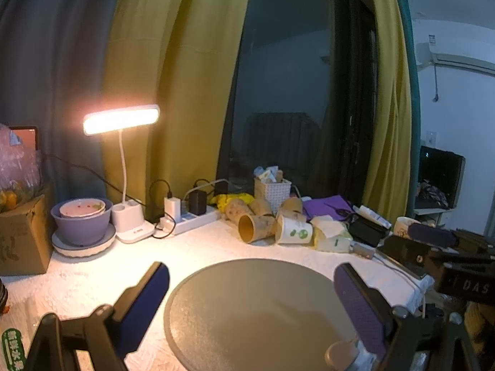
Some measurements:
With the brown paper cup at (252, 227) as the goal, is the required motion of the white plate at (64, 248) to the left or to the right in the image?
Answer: right
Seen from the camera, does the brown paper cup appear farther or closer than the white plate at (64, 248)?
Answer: farther
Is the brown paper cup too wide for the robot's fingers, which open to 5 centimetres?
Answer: yes
